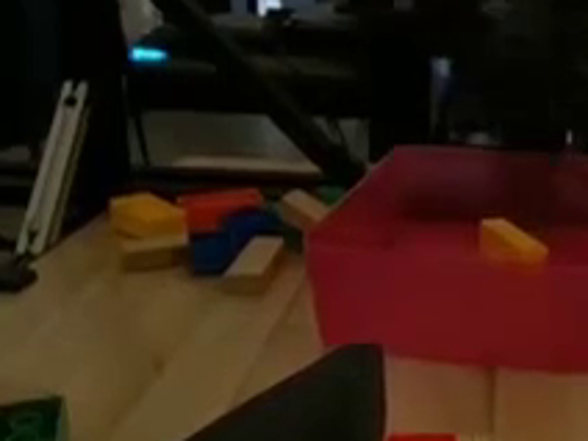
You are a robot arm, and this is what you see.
Q: Work out how far point x=453, y=15 is from the camera's viewpoint. (in millimeters)
A: 475 millimeters
Q: Is point x=292, y=234 less than 500 millimeters out from the lens?
A: No
Q: how far is it point x=453, y=15 to point x=353, y=51
(in millimeters)
A: 693 millimeters
Q: Guess how far point x=478, y=23 is from the lens. (in millimeters)
A: 472 millimeters
Q: Estimate the camera's range to point x=353, y=51. (in millimeters)
A: 1160 millimeters
Q: depth of point x=20, y=367
(in millimeters)
A: 549 millimeters
Q: Depth reading at point x=87, y=126, in millimeters?
A: 783 millimeters
